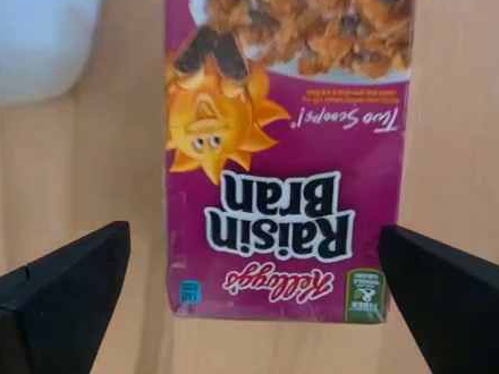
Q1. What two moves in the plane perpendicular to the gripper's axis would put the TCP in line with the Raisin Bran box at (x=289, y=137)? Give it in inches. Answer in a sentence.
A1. Aligning the claw with the Raisin Bran box at (x=289, y=137) in the gripper's frame takes 0.4 inches right and 1.1 inches up.

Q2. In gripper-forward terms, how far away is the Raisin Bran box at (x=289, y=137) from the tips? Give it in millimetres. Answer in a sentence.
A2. Measured along the approach axis, the fingertips are short of the Raisin Bran box at (x=289, y=137) by 7 millimetres.

